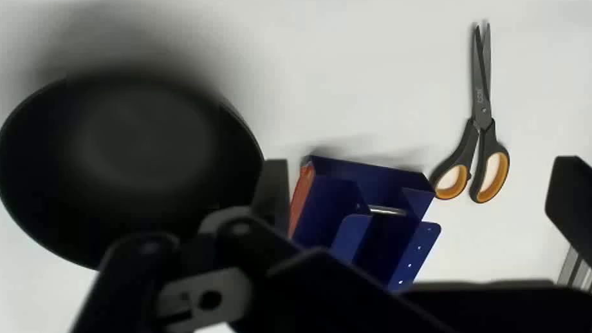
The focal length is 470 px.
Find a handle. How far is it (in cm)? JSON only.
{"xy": [453, 166], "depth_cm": 48.2}
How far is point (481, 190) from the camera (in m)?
0.515
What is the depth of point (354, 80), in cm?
41.2
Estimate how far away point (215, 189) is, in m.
0.413
